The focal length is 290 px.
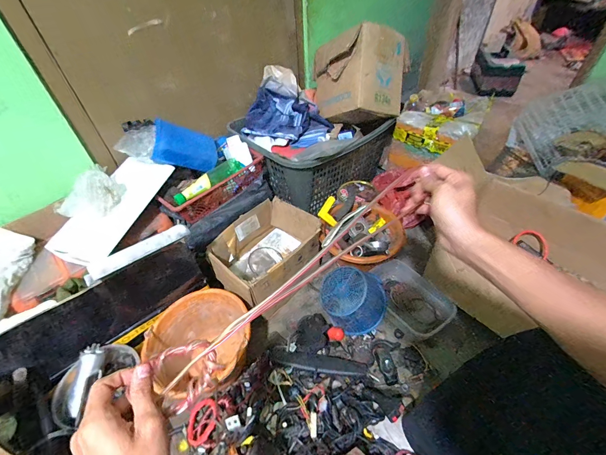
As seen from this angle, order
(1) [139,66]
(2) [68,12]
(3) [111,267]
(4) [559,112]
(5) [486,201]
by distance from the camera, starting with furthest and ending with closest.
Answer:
1. (4) [559,112]
2. (5) [486,201]
3. (1) [139,66]
4. (2) [68,12]
5. (3) [111,267]

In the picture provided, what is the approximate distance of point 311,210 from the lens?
1.041m

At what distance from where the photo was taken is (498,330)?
0.736 meters

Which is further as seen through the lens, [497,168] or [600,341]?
[497,168]

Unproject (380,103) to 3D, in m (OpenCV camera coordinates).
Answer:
(0.261, -0.414, 0.975)

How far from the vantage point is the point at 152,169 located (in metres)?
0.843

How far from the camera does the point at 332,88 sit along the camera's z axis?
3.413 feet

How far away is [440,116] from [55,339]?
1220mm

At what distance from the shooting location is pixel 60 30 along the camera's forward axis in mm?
667

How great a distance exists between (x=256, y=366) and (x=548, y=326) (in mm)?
650

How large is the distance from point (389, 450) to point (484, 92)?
2.234 metres

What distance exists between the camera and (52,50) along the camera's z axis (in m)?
0.673

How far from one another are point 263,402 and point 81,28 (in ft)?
3.229

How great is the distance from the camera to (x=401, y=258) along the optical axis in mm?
928

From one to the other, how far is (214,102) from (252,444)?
3.258 ft

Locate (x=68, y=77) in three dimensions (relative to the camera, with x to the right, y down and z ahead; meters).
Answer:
(-0.576, -0.368, 0.717)

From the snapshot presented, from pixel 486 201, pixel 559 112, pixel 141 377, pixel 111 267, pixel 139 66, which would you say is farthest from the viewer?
pixel 559 112

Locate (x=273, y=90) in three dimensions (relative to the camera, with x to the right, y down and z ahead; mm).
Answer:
(-110, -512, 1094)

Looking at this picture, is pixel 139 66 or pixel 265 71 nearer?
pixel 139 66

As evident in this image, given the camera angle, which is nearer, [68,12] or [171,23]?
[68,12]

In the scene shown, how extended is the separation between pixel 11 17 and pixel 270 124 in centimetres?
68.4

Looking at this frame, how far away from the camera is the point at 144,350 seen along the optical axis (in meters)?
0.688

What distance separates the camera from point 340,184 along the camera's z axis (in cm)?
109.2
